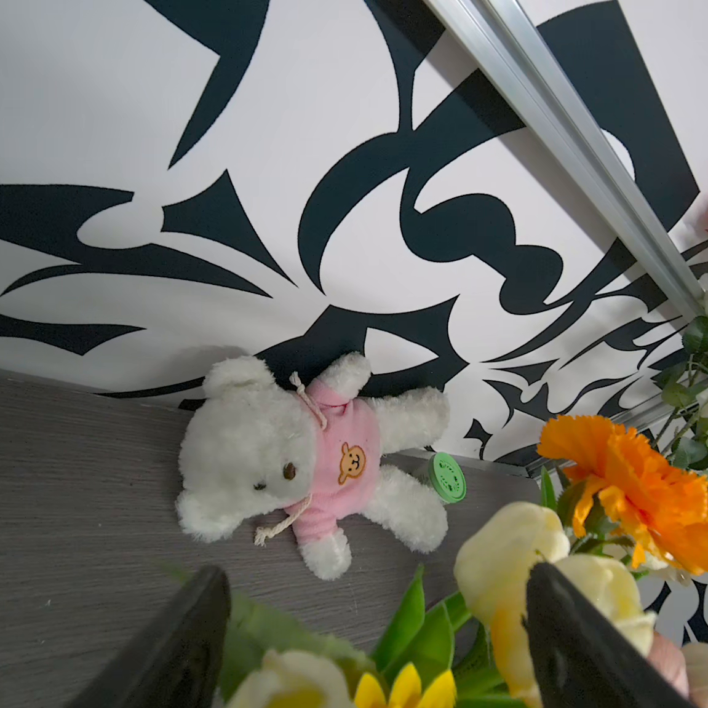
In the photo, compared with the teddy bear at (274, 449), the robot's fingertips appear lower.
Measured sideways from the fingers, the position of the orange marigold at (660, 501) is 103 millimeters right.
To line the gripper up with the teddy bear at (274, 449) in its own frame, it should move 81 millimeters left and 137 millimeters down.
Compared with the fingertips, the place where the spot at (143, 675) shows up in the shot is lower.
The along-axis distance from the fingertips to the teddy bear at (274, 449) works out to 217 millimeters.
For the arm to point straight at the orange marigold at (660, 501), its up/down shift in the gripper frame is 21 millimeters down.
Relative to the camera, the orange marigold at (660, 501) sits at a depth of 146 millimeters.
